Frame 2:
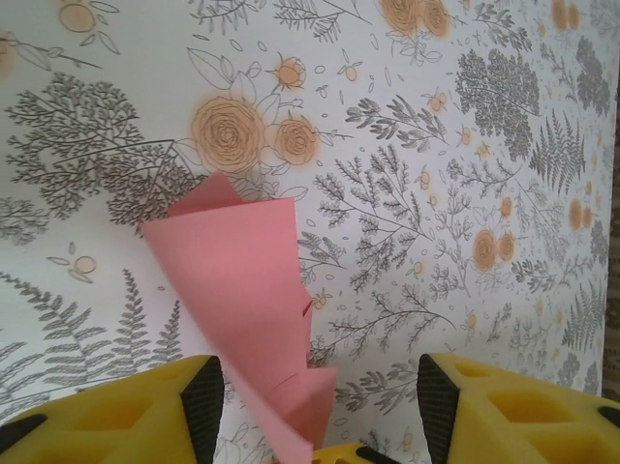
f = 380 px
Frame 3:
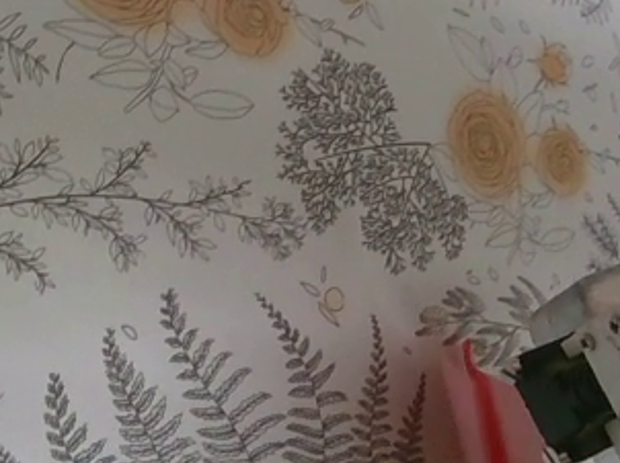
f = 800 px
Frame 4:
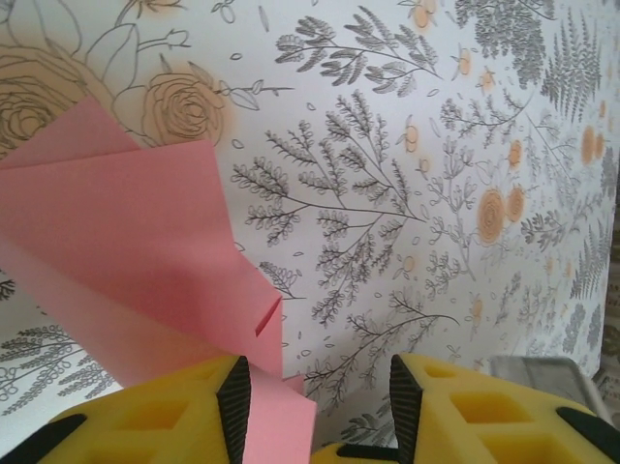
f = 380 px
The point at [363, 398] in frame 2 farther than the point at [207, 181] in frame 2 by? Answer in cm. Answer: Around 7.1cm.
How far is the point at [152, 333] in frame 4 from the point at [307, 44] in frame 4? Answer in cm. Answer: Around 12.2cm.
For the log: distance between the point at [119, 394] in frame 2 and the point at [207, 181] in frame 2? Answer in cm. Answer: Around 13.2cm.
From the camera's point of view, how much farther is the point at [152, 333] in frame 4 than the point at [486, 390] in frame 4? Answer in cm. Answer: Around 5.1cm.
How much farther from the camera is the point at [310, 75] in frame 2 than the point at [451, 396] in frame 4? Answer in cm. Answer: 15.7cm.
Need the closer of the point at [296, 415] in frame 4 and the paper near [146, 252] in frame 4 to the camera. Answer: The paper near [146, 252] in frame 4.
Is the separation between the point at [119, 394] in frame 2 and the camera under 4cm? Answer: Nope.
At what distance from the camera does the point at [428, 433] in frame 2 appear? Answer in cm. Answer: Around 8.7cm.
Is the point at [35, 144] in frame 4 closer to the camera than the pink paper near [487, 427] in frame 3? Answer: Yep.
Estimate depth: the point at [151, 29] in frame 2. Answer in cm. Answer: Around 17.1cm.
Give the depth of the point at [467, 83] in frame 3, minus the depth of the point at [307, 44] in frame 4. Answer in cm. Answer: 14.3cm.
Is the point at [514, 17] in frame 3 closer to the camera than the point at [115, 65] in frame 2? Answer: Nope.
